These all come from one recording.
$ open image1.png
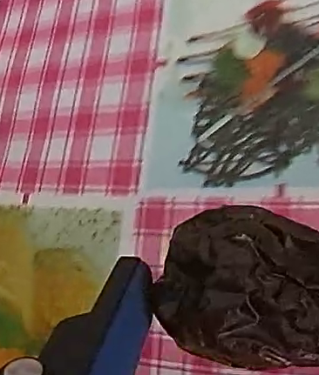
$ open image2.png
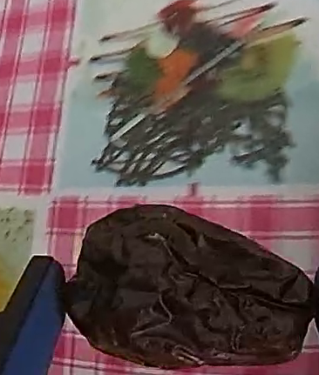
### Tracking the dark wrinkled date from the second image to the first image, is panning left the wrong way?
Yes

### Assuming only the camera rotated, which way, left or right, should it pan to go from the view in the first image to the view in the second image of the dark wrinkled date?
Right

